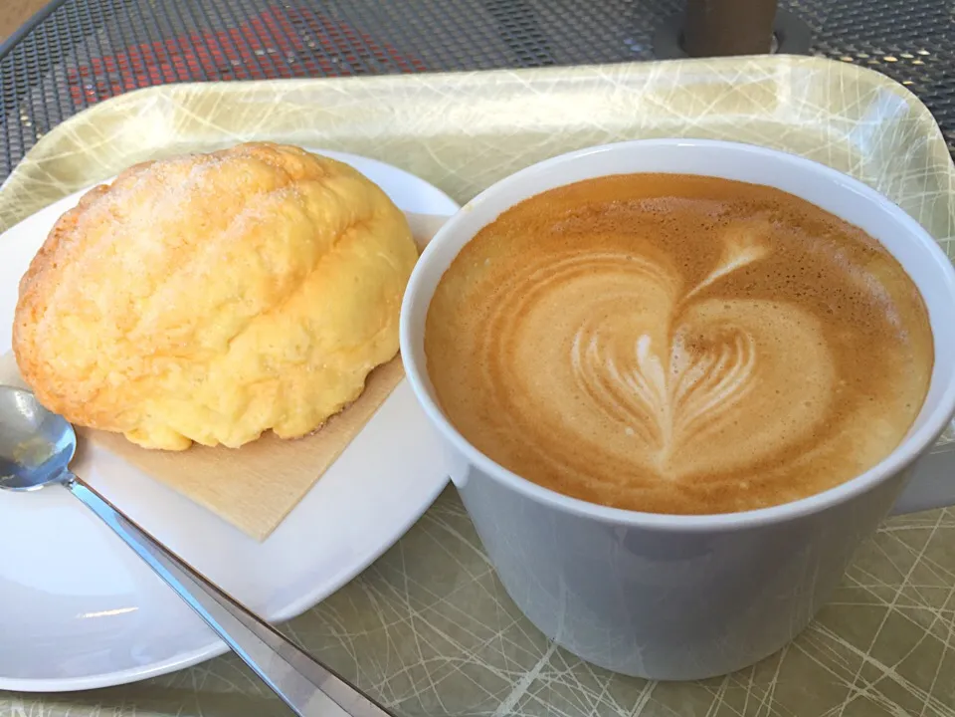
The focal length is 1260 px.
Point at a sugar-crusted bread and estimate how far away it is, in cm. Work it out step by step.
Location: (216, 299)
Opposite edges: (16, 350), (413, 248)
Apparent size = sqrt((413 - 16)^2 + (350 - 248)^2) = 410 px
Physical size ≈ 10.0 cm
Distance = focal length * physical size / apparent size = 1260 * 10.0 / 410 = 30.7 cm
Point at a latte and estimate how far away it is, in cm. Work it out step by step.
Location: (679, 346)
Opposite edges: (425, 330), (930, 358)
Apparent size = sqrt((930 - 425)^2 + (358 - 330)^2) = 506 px
Physical size ≈ 10.0 cm
Distance = focal length * physical size / apparent size = 1260 * 10.0 / 506 = 24.9 cm
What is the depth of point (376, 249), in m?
0.325
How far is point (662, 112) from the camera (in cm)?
37.5
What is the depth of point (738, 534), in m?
0.207
